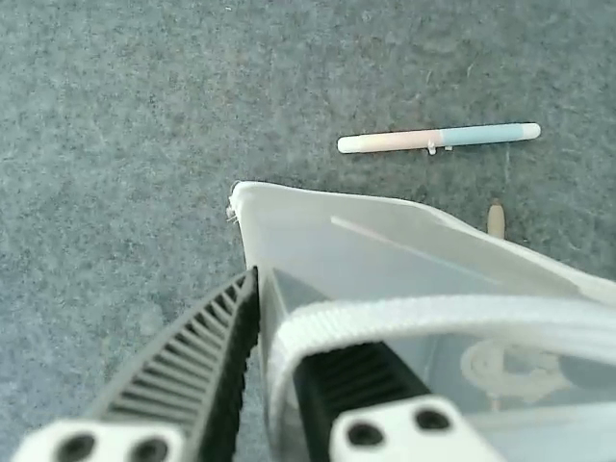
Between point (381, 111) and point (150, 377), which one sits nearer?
point (150, 377)

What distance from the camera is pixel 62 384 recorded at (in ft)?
0.981

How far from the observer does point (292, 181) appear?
322 mm

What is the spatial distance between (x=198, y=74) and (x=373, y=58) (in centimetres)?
13.7

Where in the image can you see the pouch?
(385, 250)

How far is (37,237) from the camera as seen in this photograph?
12.60 inches

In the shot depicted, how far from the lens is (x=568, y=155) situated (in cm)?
30.5

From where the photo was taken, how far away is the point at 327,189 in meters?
0.318

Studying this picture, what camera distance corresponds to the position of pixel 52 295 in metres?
0.311

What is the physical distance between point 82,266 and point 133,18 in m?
0.201

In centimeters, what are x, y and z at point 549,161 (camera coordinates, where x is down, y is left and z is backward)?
(-5.0, -16.8, -30.5)

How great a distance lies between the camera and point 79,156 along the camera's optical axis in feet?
1.089

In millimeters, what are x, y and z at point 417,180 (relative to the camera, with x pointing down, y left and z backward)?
(-37, -77, -309)

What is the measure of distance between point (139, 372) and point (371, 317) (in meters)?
0.049

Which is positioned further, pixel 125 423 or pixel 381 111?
pixel 381 111

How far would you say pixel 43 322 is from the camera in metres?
0.307

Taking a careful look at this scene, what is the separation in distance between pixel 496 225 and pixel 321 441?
10.06 inches
